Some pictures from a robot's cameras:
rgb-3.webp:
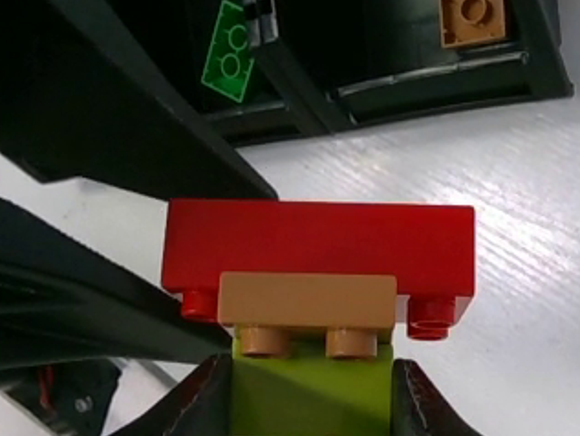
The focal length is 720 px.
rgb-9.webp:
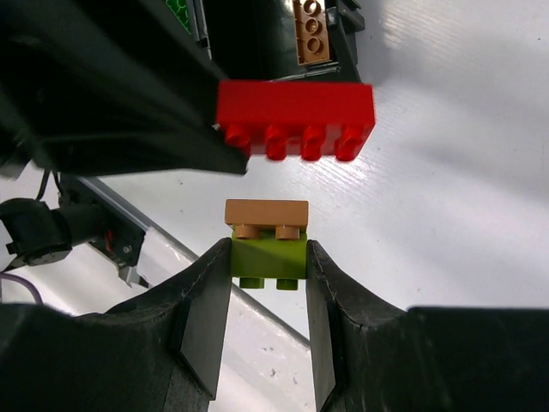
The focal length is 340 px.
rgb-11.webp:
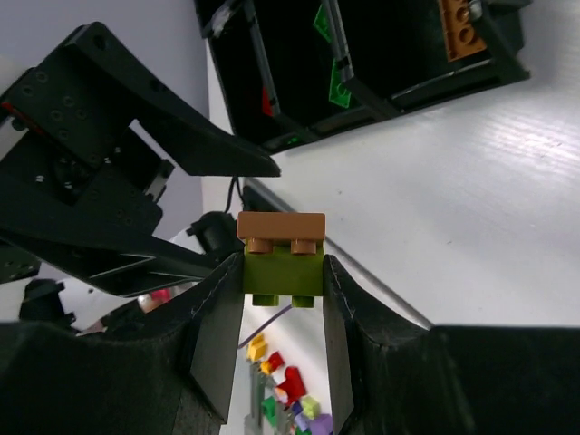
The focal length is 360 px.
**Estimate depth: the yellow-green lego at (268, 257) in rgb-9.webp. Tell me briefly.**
Maybe 134 millimeters.

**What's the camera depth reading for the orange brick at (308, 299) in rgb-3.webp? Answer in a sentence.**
Its depth is about 126 millimeters.

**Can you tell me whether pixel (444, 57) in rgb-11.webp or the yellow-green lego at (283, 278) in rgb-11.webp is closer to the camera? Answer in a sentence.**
That's the yellow-green lego at (283, 278) in rgb-11.webp.

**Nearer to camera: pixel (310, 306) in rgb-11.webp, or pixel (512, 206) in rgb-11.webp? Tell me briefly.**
Pixel (310, 306) in rgb-11.webp, I think.

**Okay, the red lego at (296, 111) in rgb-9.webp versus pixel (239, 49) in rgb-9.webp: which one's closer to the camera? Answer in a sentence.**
The red lego at (296, 111) in rgb-9.webp sits closer.

